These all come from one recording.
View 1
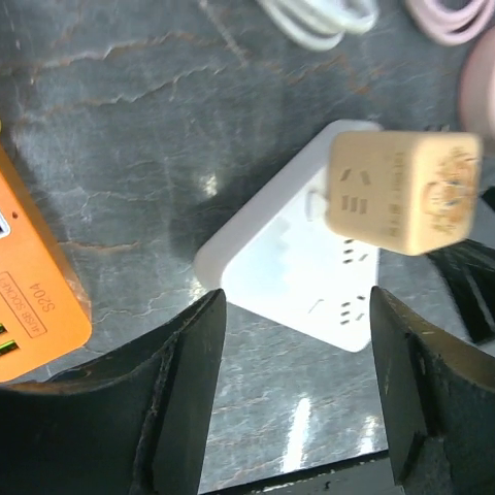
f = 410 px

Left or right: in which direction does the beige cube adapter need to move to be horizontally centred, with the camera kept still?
left
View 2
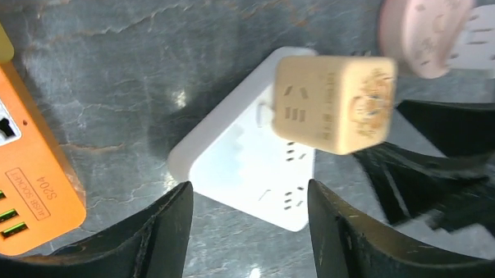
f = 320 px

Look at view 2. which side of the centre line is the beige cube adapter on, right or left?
right
